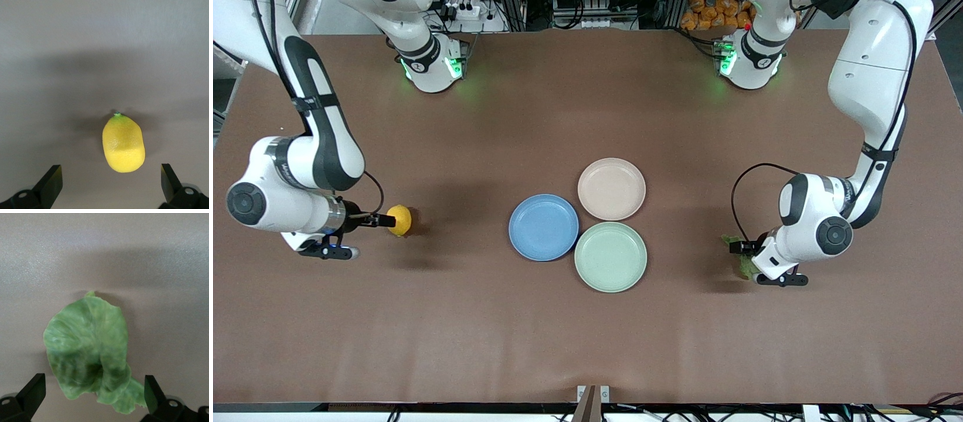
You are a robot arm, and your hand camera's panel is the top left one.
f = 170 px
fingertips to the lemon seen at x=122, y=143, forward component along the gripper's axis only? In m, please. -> 0.052 m forward.
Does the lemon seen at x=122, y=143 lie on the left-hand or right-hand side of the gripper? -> Looks like right.
